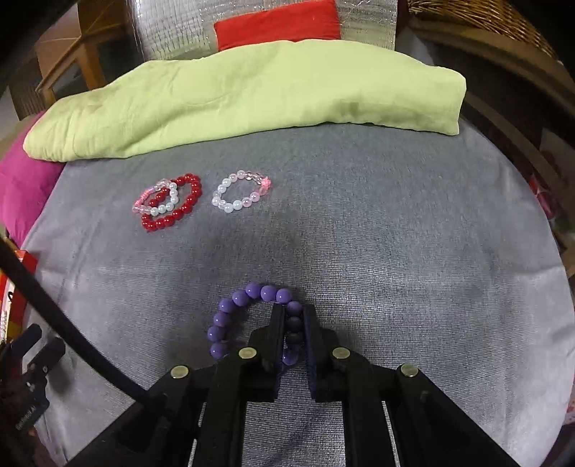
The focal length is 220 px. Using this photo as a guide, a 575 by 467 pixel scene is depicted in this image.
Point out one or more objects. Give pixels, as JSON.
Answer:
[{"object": "red bead bracelet", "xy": [179, 210]}, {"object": "separate white-pink bracelet", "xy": [237, 201]}, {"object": "black cable", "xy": [72, 334]}, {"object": "purple bead bracelet", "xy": [230, 316]}]

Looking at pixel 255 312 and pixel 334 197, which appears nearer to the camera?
pixel 255 312

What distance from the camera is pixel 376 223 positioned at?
15.3 centimetres

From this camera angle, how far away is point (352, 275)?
0.438 feet

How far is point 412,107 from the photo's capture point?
0.639 feet

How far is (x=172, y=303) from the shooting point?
129mm

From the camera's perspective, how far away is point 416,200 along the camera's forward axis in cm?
16.5

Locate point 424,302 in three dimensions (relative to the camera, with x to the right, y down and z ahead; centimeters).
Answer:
(8.5, 3.2, 12.0)

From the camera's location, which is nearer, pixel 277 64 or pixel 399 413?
pixel 399 413

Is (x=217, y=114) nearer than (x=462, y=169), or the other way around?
(x=462, y=169)

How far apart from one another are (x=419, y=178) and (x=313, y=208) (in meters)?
0.12

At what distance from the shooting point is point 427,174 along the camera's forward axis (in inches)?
7.23

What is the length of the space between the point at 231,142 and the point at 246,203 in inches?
4.60

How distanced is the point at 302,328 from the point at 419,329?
7.2 centimetres

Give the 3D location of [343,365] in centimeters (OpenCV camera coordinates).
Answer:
(1.8, 3.8, 6.7)

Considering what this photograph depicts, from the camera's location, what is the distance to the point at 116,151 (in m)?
0.24

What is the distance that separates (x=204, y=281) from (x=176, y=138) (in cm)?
22.6

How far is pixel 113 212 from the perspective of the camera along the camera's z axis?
0.621 ft
